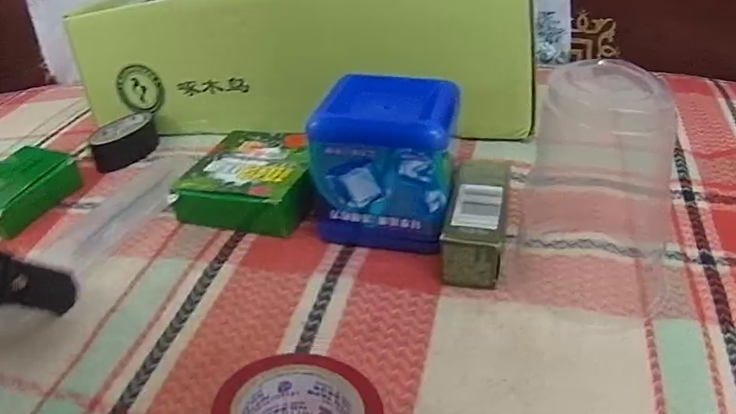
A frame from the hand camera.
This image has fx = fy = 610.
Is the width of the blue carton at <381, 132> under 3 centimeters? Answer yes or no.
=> no
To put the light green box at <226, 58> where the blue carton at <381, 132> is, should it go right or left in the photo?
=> right
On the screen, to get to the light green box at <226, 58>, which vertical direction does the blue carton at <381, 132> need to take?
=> up
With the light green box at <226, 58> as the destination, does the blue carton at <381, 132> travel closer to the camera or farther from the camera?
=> farther
